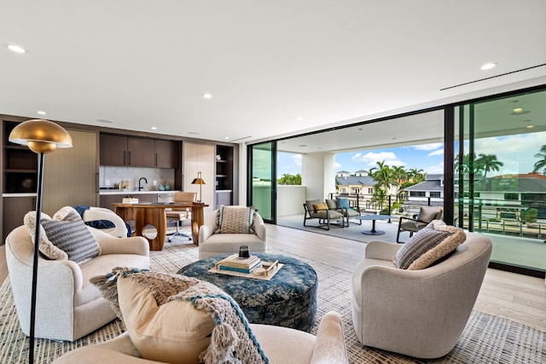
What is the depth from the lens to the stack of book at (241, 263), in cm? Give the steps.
Edges: (218, 262), (259, 265)
Actual size across the view ≈ 32.1 cm
Size in the image = √((259 − 218)² + (265 − 262)²) = 41 px
Focal length ≈ 270 px
Depth = focal length × actual size / size in the image = 270 × 32.1 / 41 = 211.4 cm
